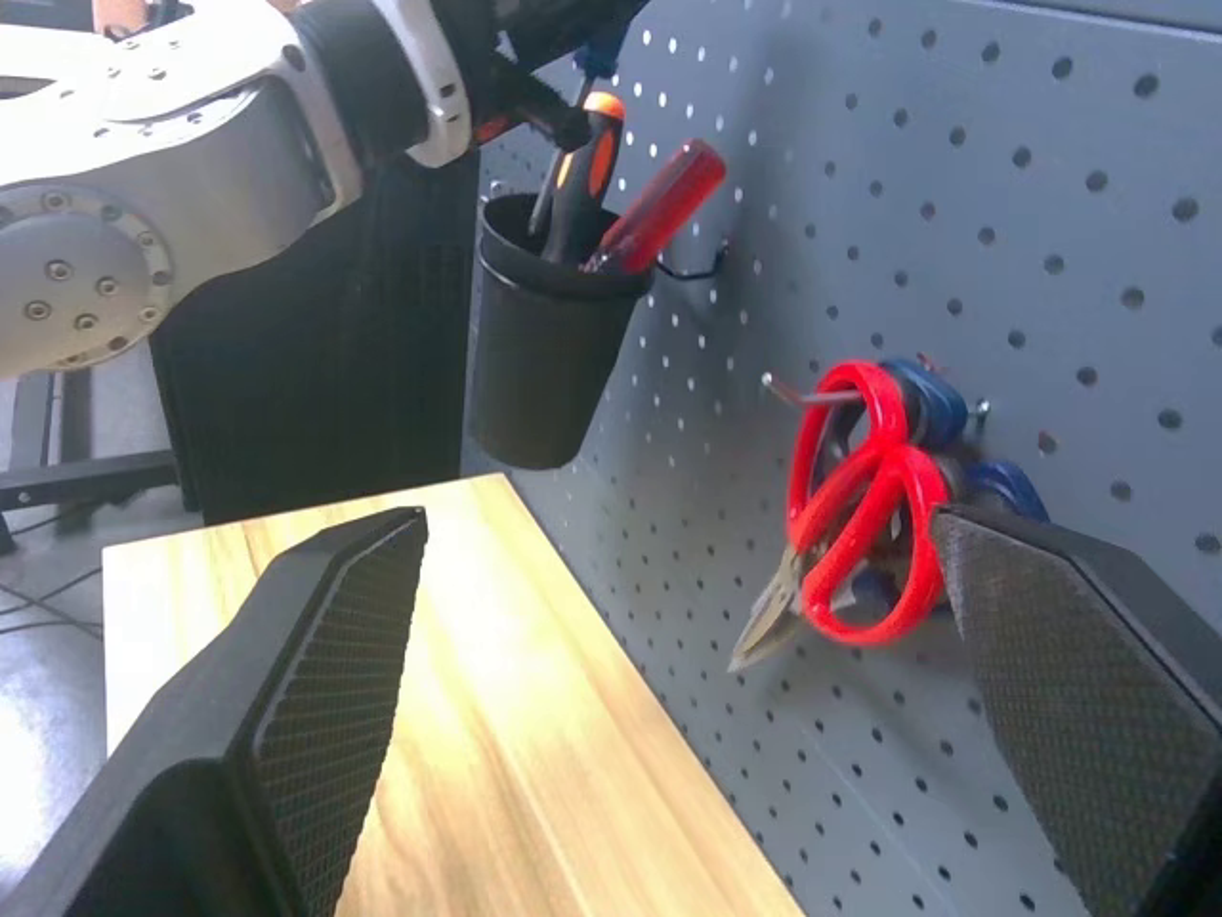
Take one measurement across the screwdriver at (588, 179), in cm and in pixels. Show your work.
Physical span ~ 2.2 cm
Opposite edges: (558, 172), (609, 184)
Apparent span = sqrt((609 - 558)**2 + (184 - 172)**2) = 52 px
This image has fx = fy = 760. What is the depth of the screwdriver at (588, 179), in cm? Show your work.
Depth = focal length * physical span / apparent span = 760 * 2.2 / 52 = 32.2 cm
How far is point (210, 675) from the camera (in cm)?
6.5
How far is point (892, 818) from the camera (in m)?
0.295
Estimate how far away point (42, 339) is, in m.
0.195
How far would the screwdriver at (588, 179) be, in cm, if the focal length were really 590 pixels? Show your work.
Depth = focal length * physical span / apparent span = 590 * 2.2 / 52 = 25.0 cm
